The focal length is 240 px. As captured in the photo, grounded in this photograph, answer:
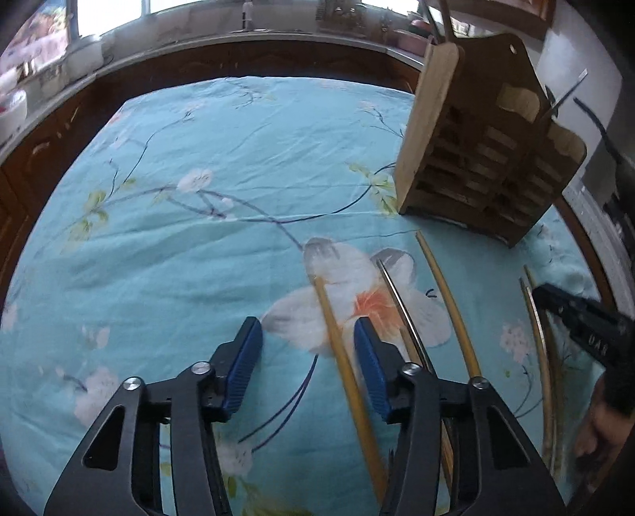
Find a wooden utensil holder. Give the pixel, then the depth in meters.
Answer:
(488, 159), 0.130 meters

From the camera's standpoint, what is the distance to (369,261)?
6.48 inches

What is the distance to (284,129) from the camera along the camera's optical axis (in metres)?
0.255

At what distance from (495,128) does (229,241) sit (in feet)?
0.662

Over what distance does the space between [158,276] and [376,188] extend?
0.627 feet

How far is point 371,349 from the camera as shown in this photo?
0.308 ft

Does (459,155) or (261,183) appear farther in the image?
(261,183)

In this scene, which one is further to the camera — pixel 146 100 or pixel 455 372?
pixel 146 100

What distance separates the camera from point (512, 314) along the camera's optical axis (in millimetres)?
151

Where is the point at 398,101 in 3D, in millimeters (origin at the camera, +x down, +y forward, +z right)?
(-302, 368, 175)

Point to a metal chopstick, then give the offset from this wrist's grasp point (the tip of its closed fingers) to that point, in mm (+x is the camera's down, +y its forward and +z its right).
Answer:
(401, 306), offset (-6, 16, 61)

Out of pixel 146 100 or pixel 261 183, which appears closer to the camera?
pixel 261 183

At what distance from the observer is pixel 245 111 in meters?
0.280

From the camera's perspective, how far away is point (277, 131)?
0.251 metres

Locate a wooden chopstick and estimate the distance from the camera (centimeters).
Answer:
(345, 357), 12.7 centimeters

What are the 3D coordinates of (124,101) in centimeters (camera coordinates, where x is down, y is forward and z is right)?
(-79.6, 76.7, -90.1)

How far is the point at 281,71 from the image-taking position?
86.0 centimetres

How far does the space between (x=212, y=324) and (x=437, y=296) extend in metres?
0.148

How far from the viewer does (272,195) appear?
0.625ft

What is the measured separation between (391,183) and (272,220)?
12.3 centimetres
